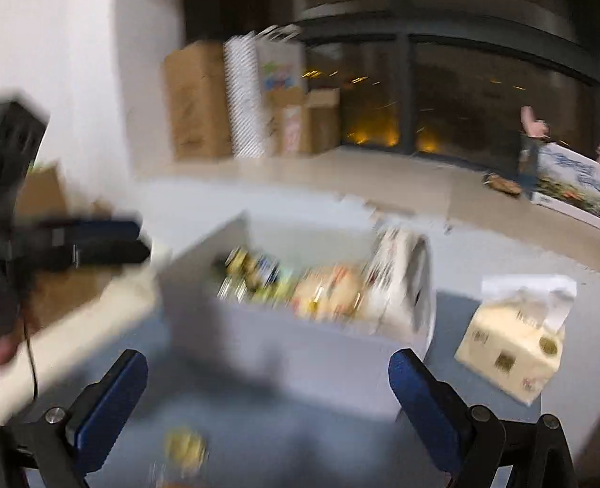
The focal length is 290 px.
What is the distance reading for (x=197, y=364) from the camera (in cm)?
32.4

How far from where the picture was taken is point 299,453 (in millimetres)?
226

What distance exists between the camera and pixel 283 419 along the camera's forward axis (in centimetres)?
26.2

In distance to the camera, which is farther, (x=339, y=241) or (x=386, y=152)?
(x=386, y=152)

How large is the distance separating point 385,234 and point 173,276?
0.841 feet

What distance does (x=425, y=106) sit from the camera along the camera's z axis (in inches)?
32.31

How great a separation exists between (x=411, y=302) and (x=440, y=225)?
17.7cm

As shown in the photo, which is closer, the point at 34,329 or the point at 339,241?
the point at 339,241

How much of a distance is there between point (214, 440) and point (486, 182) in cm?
78.1

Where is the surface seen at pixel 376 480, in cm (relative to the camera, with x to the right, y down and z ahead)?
(7.9, 21.2, 19.6)

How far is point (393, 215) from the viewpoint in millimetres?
456

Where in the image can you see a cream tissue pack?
(512,344)

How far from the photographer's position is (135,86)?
749 mm

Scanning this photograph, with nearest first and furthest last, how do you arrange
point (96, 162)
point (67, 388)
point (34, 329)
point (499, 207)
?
1. point (67, 388)
2. point (499, 207)
3. point (34, 329)
4. point (96, 162)

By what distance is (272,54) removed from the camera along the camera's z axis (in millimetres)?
797

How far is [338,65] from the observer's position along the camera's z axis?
908 mm

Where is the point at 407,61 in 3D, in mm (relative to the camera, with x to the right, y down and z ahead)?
(360, -585, 756)

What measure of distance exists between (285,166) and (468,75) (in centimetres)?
66.8
